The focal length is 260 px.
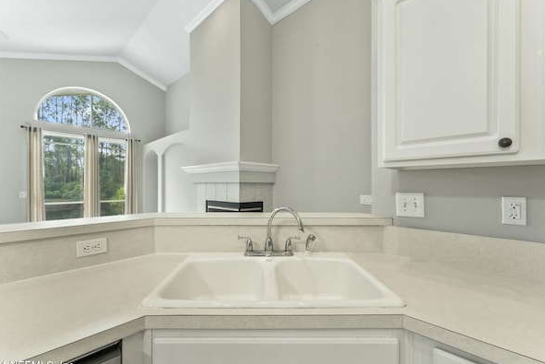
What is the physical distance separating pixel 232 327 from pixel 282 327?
0.46 feet

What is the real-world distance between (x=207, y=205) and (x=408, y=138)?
285 cm

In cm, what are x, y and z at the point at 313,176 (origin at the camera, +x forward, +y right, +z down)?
(284, 46, -6)

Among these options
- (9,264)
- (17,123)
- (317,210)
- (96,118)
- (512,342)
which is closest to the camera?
(512,342)

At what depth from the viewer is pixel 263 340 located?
2.32 feet

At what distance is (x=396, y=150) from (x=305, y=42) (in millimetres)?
2366

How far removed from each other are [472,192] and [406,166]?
322mm

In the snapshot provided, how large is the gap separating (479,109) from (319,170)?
1923mm

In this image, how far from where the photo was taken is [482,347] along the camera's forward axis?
0.59 meters

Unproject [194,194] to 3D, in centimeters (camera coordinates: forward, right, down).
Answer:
(417, -129, 22)

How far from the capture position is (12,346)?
1.78 feet

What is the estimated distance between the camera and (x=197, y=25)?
12.2ft

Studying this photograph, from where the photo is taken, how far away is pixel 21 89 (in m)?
4.37

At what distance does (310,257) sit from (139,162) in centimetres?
553

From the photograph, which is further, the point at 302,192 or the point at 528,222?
the point at 302,192

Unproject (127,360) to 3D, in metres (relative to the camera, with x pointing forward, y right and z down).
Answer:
(0.66, -0.38, 0.47)

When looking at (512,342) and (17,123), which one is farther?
(17,123)

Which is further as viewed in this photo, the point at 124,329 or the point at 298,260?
the point at 298,260

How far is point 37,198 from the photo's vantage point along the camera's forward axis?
14.3 feet

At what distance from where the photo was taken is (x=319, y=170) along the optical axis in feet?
9.18

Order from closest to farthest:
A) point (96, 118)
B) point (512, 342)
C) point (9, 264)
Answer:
1. point (512, 342)
2. point (9, 264)
3. point (96, 118)

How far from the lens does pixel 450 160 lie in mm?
963

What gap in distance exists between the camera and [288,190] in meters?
3.13
